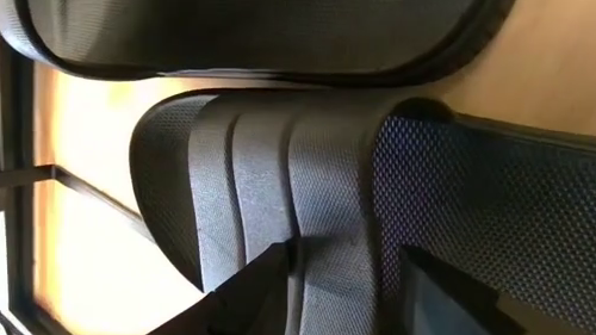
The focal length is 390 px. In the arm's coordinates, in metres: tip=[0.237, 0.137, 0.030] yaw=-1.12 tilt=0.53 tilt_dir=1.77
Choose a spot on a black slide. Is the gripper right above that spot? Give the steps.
Black slide: pixel (287, 217)
Going straight down, the gripper lands at: (351, 264)
Error right in the image ~ -0.020 m
Error up in the image ~ 0.011 m
Image right, in the arm's axes = (cos(yaw), sin(yaw)) = (cos(-1.12), sin(-1.12)) = (0.436, -0.900)
Image up, in the arm's axes = (-sin(yaw), cos(yaw)) = (0.900, 0.436)
Move = error right * image right + error up * image up = -0.020 * (0.436, -0.900) + 0.011 * (0.900, 0.436) = (0.001, 0.023) m
Target = tip + move = (0.237, 0.137) + (0.001, 0.023) = (0.238, 0.160) m
Distance to move = sqrt(0.001**2 + 0.023**2) = 0.023 m
Lined up (within 0.02 m)? 0.023 >= 0.02, so no
